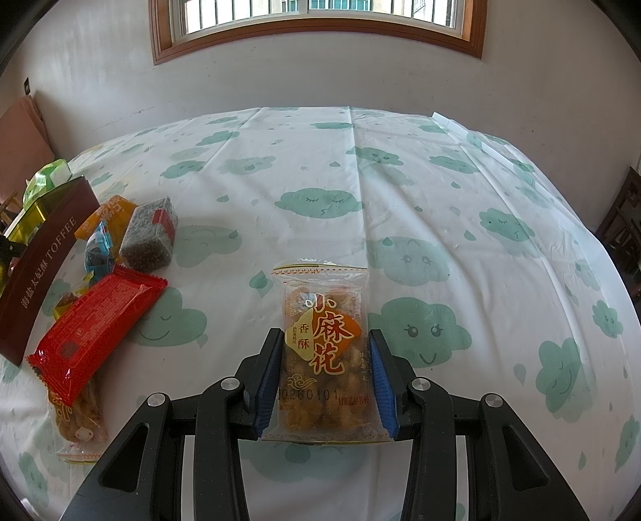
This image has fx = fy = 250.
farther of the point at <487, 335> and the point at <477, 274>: the point at <477, 274>
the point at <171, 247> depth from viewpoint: 17.3 cm
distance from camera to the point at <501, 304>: 14.1 cm
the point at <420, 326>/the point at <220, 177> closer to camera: the point at <420, 326>
